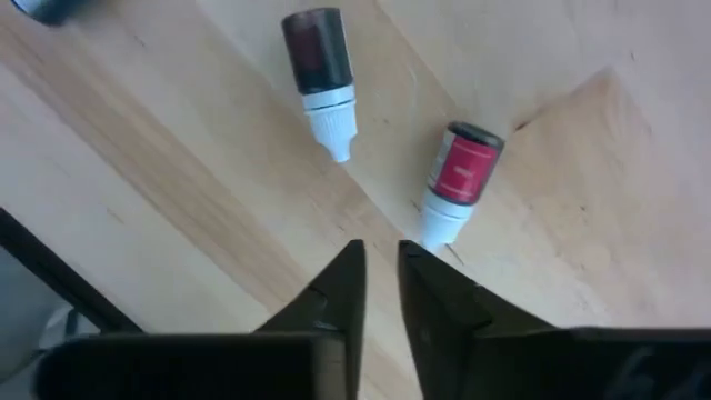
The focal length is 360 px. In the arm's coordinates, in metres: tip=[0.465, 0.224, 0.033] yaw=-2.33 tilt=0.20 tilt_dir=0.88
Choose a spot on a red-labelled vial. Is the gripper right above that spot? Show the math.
Red-labelled vial: at (458, 176)
Spot straight below the gripper: (398, 212)
Error right in the picture ≈ 0.020 m
Error up in the picture ≈ 0.021 m
Picture right, in the arm's axes = (cos(yaw), sin(yaw)) = (cos(-2.33), sin(-2.33)) = (-0.688, -0.725)
Picture up, in the arm's axes = (-sin(yaw), cos(yaw)) = (0.725, -0.688)
Move = error right * picture right + error up * picture up = 0.020 * (-0.688, -0.725) + 0.021 * (0.725, -0.688) = (0.001, -0.029) m
New position = tip + move = (0.465, 0.224) + (0.001, -0.029) = (0.466, 0.195) m
Distance to move = sqrt(0.001^2 + (-0.029)^2) = 0.029 m
Lined up (within 0.02 m)? 0.029 >= 0.02, so no
